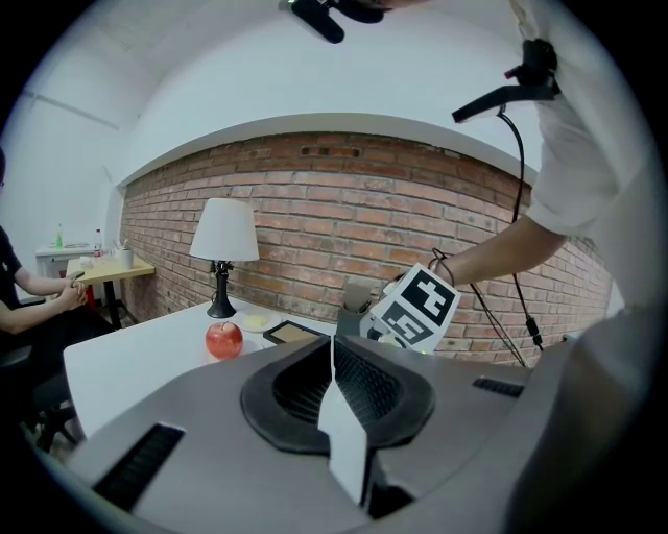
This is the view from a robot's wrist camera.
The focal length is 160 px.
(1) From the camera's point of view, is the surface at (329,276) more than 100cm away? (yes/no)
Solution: No.
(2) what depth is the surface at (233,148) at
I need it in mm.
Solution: 557mm.
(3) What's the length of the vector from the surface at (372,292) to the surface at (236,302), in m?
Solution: 0.504m.
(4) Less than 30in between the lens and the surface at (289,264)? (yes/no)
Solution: Yes.
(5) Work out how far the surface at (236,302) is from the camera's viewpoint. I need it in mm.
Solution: 541mm.
